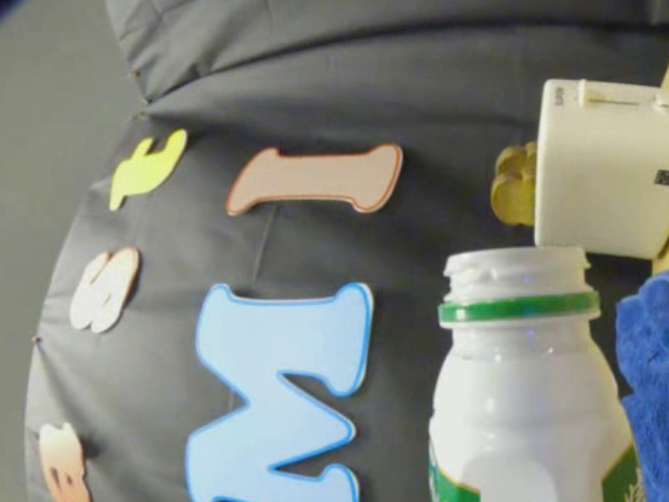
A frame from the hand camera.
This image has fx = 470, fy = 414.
**Question:** Let me know the depth of the white boxy toaster located at (618, 168). [inches] A rough figure will do. Just the number.
**Answer:** 14

**Question:** Depth estimate for the folded blue cloth located at (665, 391), please. [inches] A rough figure will do. Just the number.
**Answer:** 11

**Question:** From where the camera is, is the point at (471, 76) the more distant one compared to the point at (314, 371)?
**Answer:** yep

**Question:** Depth to the point at (629, 342), please. [inches] A rough figure will do. Just the number.
**Answer:** 15

